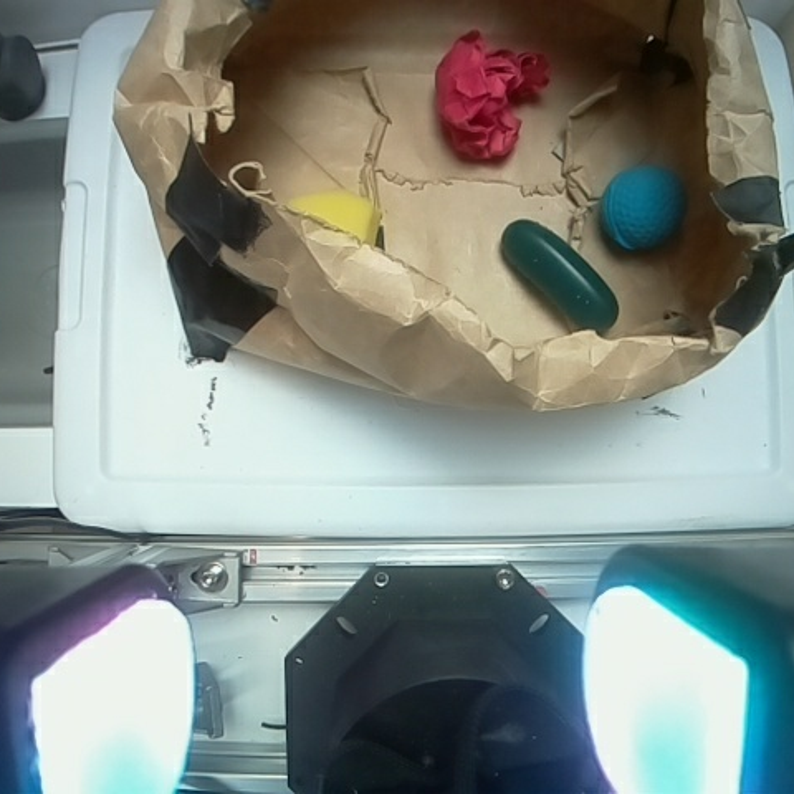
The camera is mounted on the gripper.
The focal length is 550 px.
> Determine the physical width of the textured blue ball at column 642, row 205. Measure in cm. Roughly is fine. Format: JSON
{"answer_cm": 4}
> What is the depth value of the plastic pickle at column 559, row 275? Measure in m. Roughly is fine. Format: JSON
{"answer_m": 0.27}
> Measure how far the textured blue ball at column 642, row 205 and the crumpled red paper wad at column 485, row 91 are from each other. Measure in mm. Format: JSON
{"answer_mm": 93}
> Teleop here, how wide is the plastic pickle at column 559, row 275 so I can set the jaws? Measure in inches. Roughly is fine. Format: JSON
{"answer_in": 1}
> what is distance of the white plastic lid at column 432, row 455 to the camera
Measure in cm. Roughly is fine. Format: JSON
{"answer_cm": 28}
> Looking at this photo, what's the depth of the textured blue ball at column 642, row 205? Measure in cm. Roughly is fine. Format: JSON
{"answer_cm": 26}
